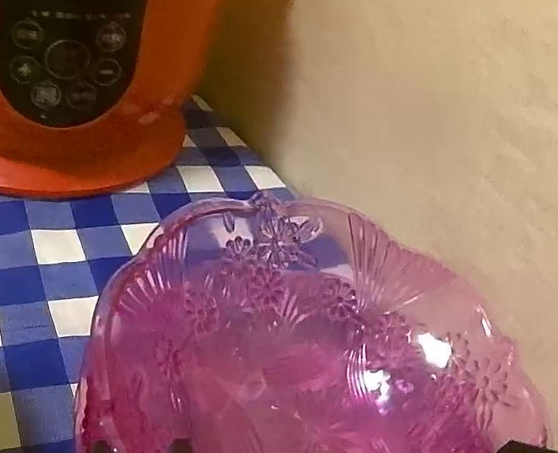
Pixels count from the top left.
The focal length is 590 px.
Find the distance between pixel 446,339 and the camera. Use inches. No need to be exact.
10 in

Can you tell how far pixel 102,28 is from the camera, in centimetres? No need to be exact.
28 cm

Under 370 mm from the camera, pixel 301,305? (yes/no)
yes

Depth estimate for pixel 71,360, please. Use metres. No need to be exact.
0.26 m

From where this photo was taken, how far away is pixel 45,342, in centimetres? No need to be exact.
26 cm

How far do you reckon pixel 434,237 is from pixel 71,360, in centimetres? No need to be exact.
21 cm

